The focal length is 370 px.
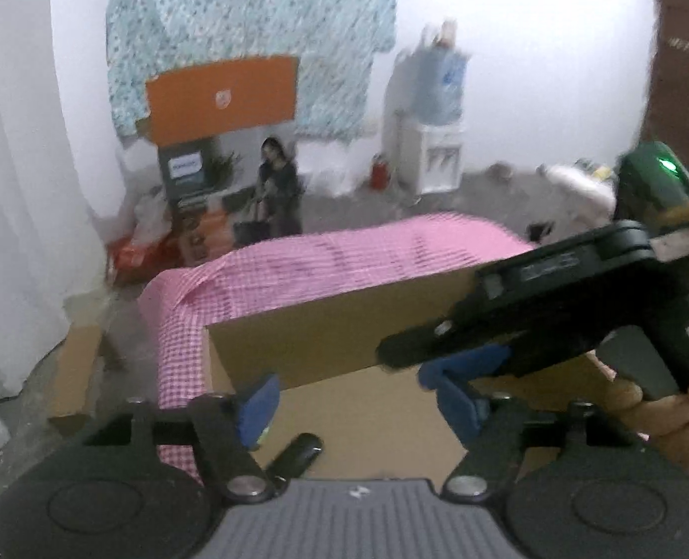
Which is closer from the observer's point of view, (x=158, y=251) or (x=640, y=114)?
(x=158, y=251)

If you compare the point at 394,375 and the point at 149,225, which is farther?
the point at 149,225

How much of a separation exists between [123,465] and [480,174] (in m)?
2.356

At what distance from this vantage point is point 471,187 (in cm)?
199.1

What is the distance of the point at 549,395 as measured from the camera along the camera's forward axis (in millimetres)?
308

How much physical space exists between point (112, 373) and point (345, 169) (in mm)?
1477

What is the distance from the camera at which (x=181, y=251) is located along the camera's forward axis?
4.044 feet

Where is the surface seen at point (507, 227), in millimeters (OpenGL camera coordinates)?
(772, 252, -1645)

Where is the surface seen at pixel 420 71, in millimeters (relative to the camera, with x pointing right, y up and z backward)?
(360, 1021, -1597)

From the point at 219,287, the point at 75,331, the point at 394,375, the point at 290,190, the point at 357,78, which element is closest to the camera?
the point at 394,375

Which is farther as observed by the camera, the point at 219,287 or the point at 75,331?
the point at 75,331

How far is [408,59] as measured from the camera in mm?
1635

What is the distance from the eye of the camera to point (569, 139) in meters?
2.146

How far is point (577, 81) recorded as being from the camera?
1882 mm

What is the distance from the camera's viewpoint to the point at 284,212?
4.202ft

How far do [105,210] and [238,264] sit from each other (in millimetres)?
1228

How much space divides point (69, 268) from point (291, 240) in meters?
1.245

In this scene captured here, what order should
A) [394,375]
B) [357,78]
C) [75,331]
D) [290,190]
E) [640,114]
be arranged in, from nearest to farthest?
1. [394,375]
2. [75,331]
3. [290,190]
4. [357,78]
5. [640,114]

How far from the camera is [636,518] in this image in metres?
0.038

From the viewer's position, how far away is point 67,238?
46.63 inches

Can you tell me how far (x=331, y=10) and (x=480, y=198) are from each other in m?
1.240

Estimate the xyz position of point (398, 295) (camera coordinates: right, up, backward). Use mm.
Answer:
(54, -16, -366)

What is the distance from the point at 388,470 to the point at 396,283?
0.177 meters
